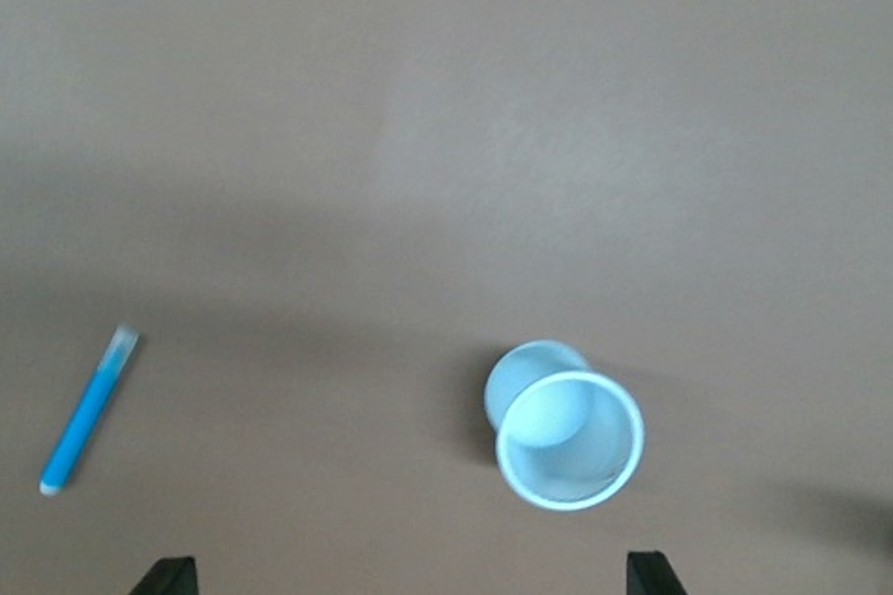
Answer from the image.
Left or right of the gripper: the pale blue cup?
Right.
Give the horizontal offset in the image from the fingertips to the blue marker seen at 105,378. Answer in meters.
0.235 m left.
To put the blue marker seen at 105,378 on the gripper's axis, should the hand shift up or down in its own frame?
Down.
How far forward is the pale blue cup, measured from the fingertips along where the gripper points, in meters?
0.363 m.
